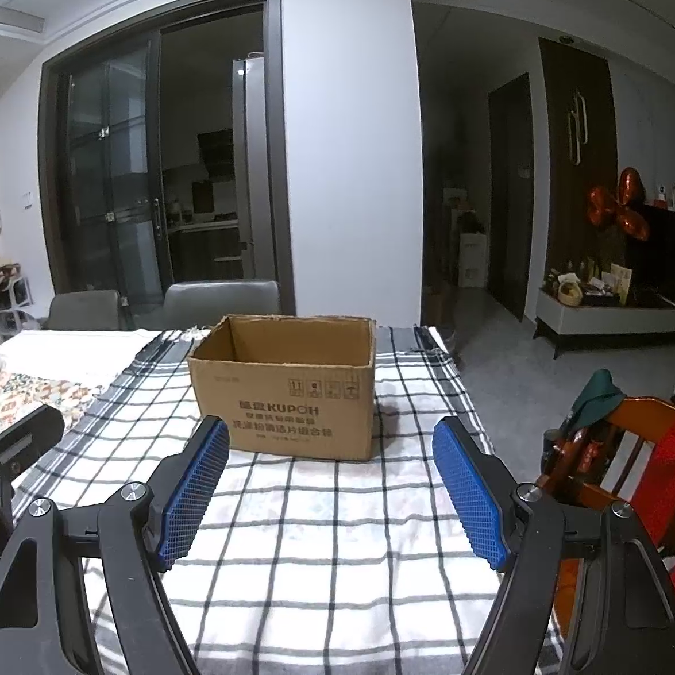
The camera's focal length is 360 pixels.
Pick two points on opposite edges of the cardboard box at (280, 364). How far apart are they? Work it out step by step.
Real size ≈ 20.4 cm
Opposite edges: (278, 454), (282, 316)
Size in the image = √((282 - 278)² + (454 - 316)²) = 138 px
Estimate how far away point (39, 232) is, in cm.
157.2
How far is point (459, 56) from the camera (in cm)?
253.4
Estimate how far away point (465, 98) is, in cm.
308.5
